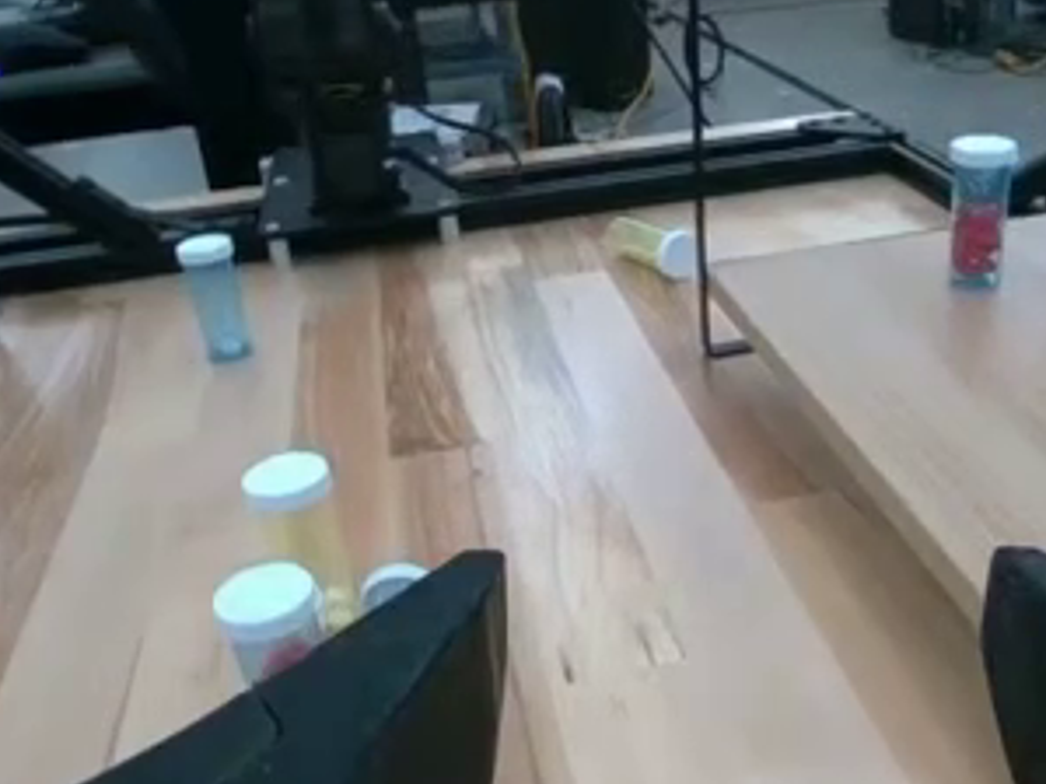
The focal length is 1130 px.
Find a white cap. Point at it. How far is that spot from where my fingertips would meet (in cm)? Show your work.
Where the fingertips would meet: pixel (756, 597), depth ≈ 10.9 cm
White cap: pixel (288, 484), depth ≈ 34.9 cm
Forward = object depth - fingertip depth = 34.9 - 10.9 = 24.0 cm
Right of the fingertips ≈ -12.2 cm
Down from the fingertips ≈ 0.6 cm
Straight-line distance = sqrt(forward^2 + right^2 + down^2) = sqrt(24.0^2 + (-12.2)^2 + 0.6^2) = 26.9 cm
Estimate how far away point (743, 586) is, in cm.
38.7
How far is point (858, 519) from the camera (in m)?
0.420
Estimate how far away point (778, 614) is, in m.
0.373
